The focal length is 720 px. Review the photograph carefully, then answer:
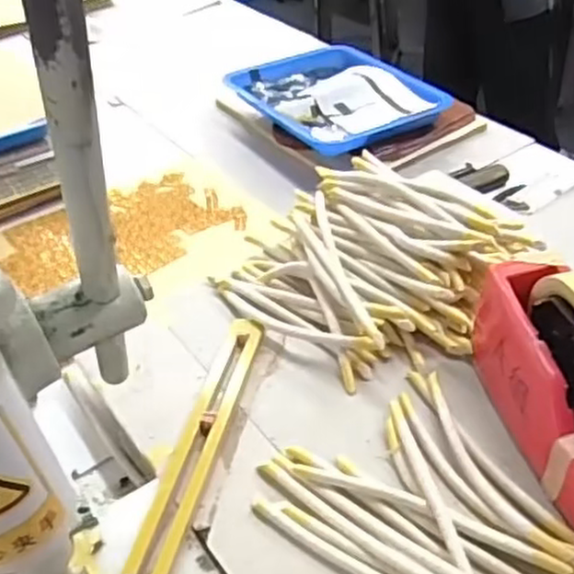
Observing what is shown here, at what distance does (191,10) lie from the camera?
1.390 m

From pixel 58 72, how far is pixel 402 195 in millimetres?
474

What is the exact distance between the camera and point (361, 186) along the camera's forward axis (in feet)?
2.261

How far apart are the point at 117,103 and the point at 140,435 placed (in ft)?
2.326

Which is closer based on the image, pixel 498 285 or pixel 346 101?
pixel 498 285

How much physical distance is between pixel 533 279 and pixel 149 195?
55.8cm

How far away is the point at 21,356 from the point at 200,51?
104.6cm

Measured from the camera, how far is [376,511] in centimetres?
47.7

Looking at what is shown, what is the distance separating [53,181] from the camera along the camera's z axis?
951 millimetres

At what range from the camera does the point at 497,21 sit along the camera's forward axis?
184.6cm

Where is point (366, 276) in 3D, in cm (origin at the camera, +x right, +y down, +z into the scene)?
(6.9, -0.9, 62.0)

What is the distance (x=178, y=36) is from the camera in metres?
1.320

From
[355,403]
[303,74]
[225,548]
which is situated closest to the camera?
[225,548]

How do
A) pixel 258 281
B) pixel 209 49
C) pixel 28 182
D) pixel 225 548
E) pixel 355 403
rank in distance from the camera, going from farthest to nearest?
pixel 209 49 → pixel 28 182 → pixel 258 281 → pixel 355 403 → pixel 225 548

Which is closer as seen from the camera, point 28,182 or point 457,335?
point 457,335

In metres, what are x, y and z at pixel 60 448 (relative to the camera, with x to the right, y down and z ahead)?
(-0.197, 0.141, 0.637)

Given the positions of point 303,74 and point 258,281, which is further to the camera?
point 303,74

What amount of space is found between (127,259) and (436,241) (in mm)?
369

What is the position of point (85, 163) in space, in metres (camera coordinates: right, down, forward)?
(-0.073, -0.045, 0.271)

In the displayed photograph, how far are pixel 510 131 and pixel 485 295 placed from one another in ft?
1.627

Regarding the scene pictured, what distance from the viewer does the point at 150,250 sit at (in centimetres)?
83.5

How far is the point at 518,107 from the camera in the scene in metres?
2.004

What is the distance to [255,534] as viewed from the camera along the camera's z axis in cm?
48.7
